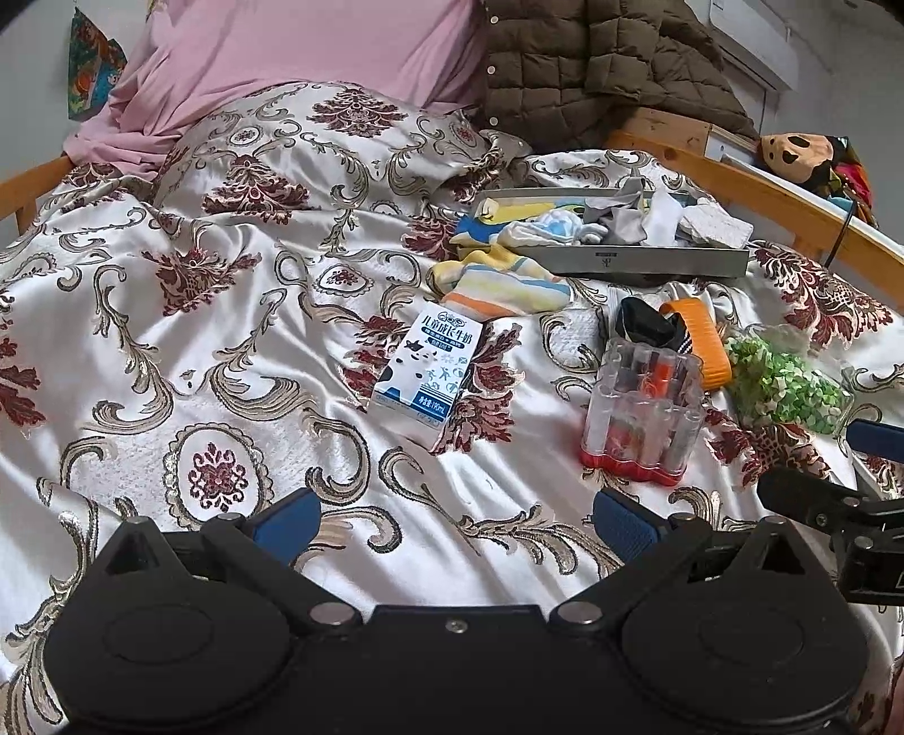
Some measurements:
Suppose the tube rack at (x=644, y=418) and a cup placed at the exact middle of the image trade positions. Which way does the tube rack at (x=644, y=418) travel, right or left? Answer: left
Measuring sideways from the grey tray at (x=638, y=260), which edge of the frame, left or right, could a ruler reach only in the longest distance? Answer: left
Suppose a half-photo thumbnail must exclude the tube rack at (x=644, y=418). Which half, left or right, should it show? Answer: left
